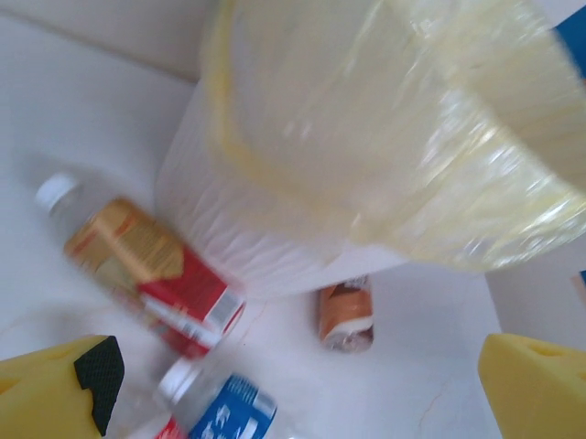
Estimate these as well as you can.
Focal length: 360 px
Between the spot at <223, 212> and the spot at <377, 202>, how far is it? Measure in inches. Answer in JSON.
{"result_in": 5.2}
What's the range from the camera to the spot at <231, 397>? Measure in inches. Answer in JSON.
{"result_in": 10.7}
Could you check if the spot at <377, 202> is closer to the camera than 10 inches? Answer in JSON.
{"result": true}
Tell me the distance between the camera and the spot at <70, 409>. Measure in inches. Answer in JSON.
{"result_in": 2.9}
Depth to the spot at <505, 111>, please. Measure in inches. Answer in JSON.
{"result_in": 12.3}
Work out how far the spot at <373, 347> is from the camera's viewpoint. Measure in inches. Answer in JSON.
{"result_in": 17.8}
